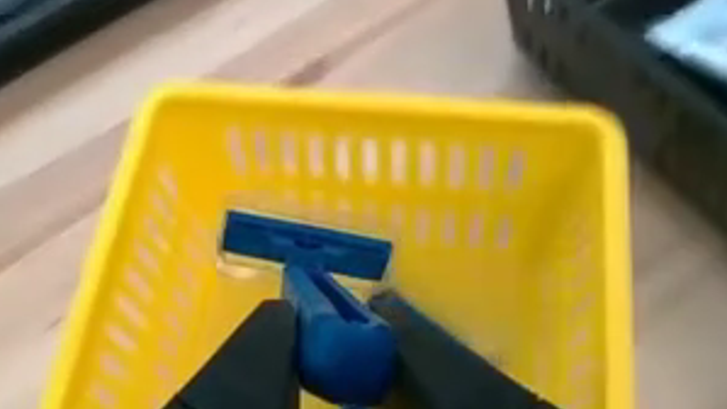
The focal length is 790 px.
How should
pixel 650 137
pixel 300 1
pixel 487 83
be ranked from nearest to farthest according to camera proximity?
pixel 650 137, pixel 487 83, pixel 300 1

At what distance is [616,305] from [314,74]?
138 mm

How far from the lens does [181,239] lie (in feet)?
0.67

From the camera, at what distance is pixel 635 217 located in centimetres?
23.5

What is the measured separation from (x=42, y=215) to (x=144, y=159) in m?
0.08

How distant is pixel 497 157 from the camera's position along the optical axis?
190mm

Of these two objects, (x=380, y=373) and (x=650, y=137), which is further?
(x=650, y=137)

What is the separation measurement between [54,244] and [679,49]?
0.20 metres

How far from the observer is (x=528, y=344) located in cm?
20.3

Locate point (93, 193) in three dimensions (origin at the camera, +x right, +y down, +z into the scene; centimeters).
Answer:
(-8.6, -0.3, 24.3)

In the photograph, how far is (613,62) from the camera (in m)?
0.20

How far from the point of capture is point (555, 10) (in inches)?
8.33

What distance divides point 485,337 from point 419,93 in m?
0.09

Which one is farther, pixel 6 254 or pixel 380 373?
pixel 6 254

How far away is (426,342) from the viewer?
0.09 metres

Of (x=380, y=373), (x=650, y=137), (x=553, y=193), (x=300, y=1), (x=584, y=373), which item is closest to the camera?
(x=380, y=373)

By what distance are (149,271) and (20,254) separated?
7.0cm

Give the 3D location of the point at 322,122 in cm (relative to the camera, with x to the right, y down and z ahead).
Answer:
(-1.0, -1.9, 18.8)

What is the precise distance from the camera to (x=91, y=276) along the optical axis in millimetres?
166

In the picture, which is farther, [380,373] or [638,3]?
[638,3]

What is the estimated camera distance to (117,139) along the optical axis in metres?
0.25

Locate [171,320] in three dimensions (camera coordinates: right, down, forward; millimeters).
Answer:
(-50, 30, 201)

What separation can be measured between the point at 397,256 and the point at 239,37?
4.17 inches
